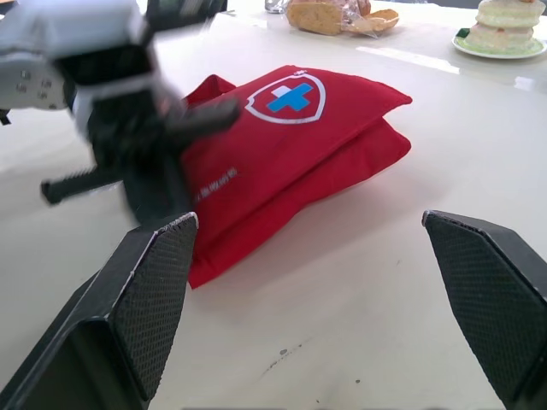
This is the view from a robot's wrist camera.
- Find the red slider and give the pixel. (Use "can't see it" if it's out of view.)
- can't see it
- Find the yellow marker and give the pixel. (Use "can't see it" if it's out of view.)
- can't see it
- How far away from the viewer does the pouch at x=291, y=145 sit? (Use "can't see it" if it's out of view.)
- Looks like 21.7 cm.
